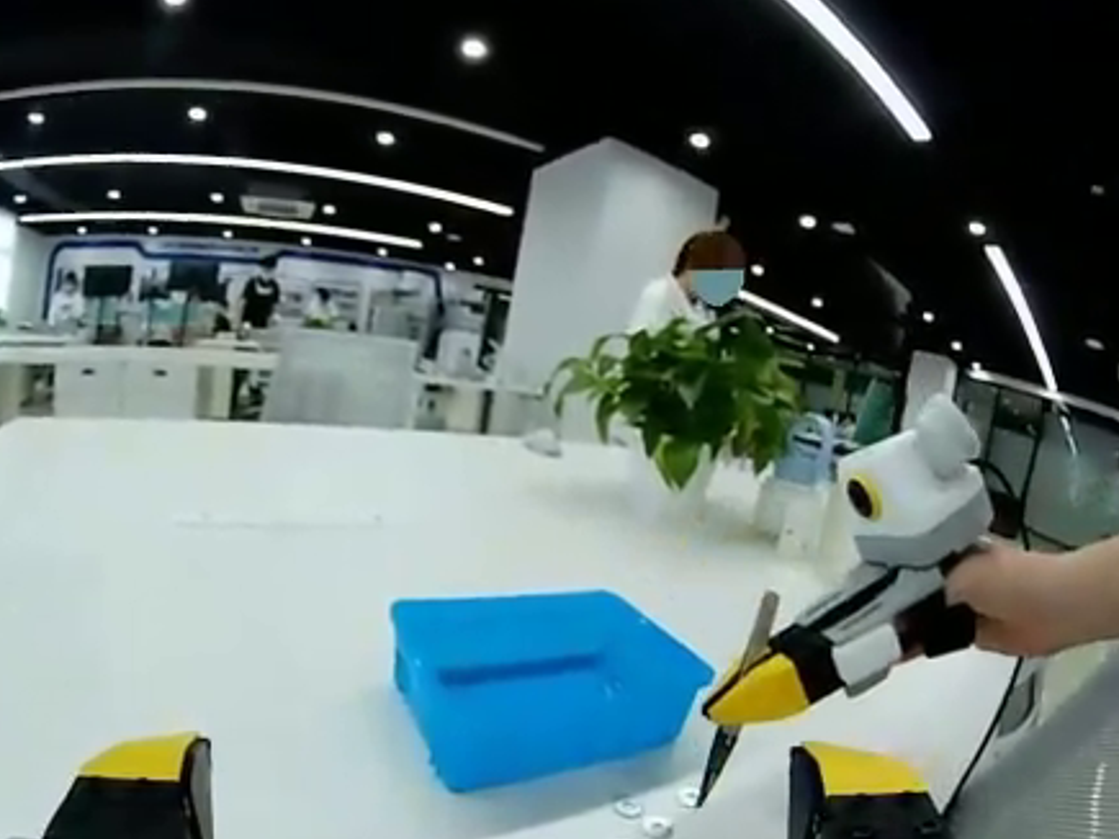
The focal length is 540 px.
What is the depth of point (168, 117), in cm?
275.4
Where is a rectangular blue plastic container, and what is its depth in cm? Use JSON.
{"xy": [523, 688], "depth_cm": 34.0}
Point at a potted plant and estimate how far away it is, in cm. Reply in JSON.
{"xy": [708, 395], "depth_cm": 72.2}
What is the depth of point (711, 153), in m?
2.878
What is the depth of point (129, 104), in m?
2.413
